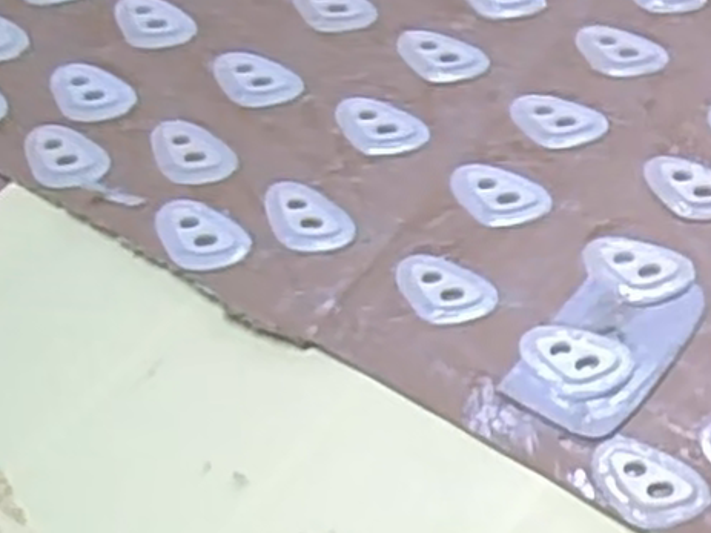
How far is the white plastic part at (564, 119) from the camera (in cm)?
29.6
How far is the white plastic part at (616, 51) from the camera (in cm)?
30.8
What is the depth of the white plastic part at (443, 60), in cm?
30.7
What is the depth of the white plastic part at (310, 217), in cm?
28.1
